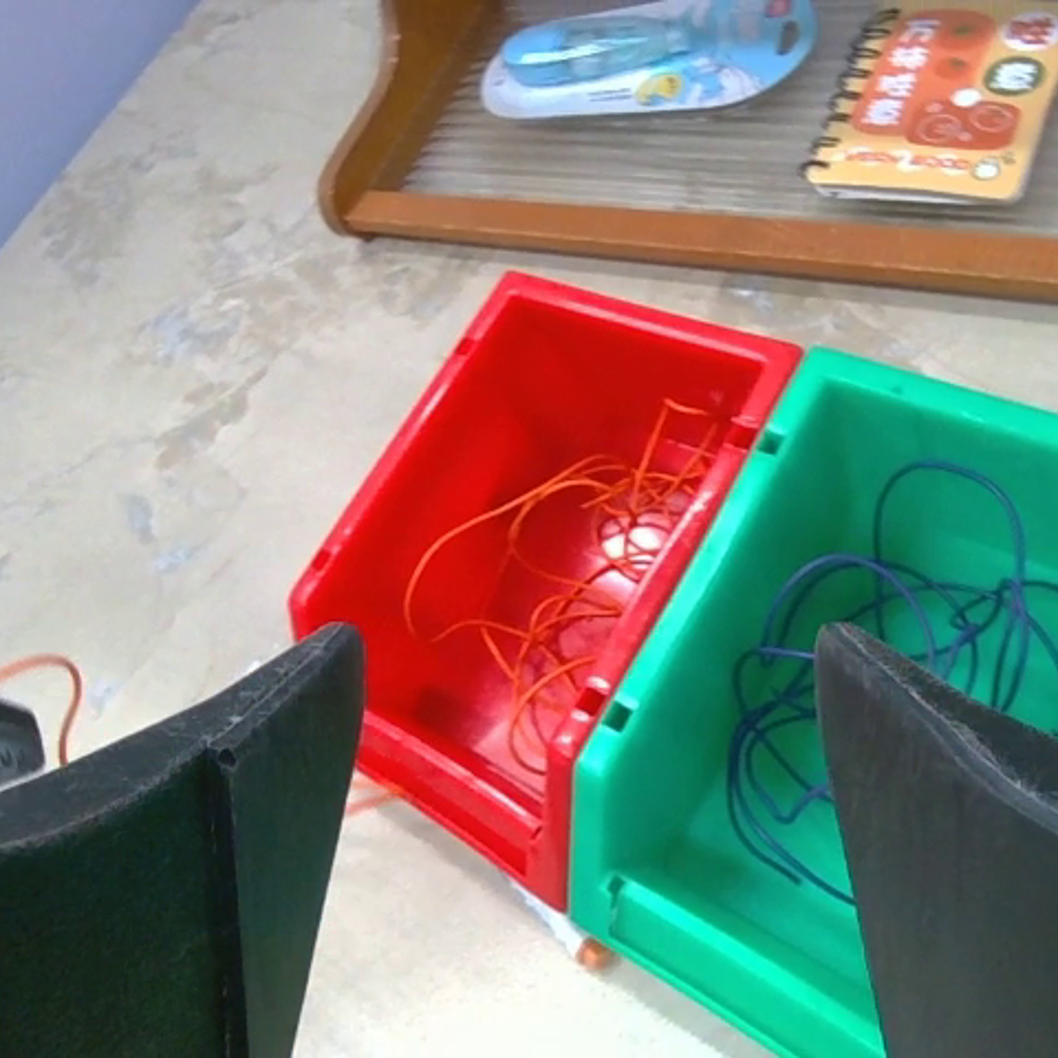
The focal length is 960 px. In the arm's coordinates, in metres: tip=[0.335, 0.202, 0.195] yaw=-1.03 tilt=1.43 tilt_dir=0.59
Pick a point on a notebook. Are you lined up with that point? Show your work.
Notebook: pixel (953, 76)
Spot straight below the gripper: (784, 848)
Error right in the image ≈ 0.099 m
Error up in the image ≈ 0.287 m
Image right, in the arm's axes = (cos(yaw), sin(yaw)) = (cos(-1.03), sin(-1.03)) = (0.515, -0.857)
Image up, in the arm's axes = (-sin(yaw), cos(yaw)) = (0.857, 0.515)
Move = error right · image right + error up · image up = 0.099 · (0.515, -0.857) + 0.287 · (0.857, 0.515) = (0.297, 0.063) m
New position = tip + move = (0.335, 0.202) + (0.297, 0.063) = (0.632, 0.265) m
Length of the move = √(0.297² + 0.063²) = 0.304 m
Lined up (within 0.02 m)? 0.304 ≥ 0.02, so no
